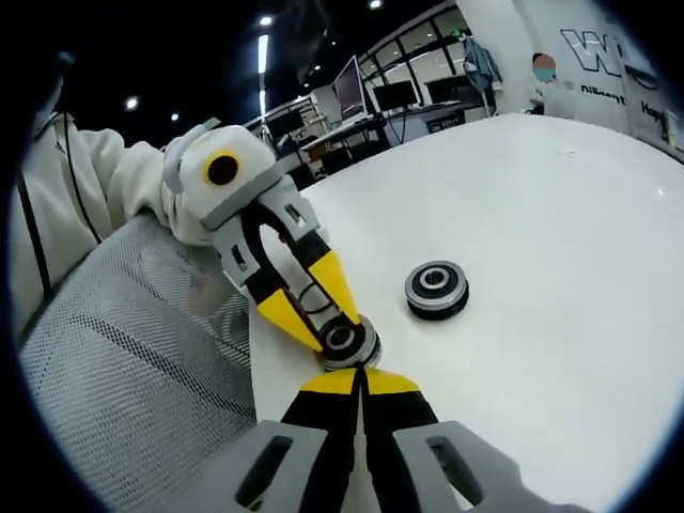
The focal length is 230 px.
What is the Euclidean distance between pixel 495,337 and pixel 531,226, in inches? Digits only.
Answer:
5.0
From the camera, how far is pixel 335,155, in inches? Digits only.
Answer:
136.7
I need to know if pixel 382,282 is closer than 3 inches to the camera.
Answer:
no
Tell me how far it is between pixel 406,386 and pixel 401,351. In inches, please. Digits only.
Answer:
2.0
